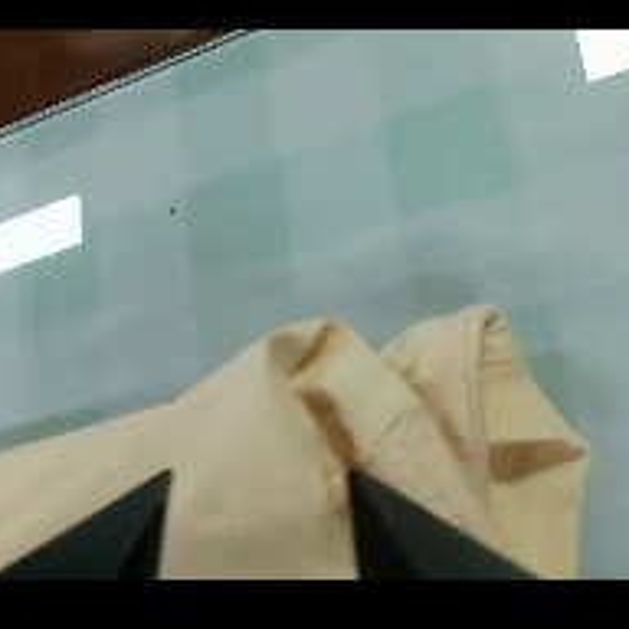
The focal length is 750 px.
is point 548,273 nearer to camera compared to point 211,224
1) No
2) Yes
2) Yes
Determine whether point 604,411 or point 99,198 is closer to the camera.
1) point 604,411
2) point 99,198
1) point 604,411
What is the range offset of point 142,381 behind point 545,348, in inches?
2 inches
What distance separates point 604,411 from point 60,135?
1) 10 inches
2) 19 inches
3) 37 inches
1) 10 inches
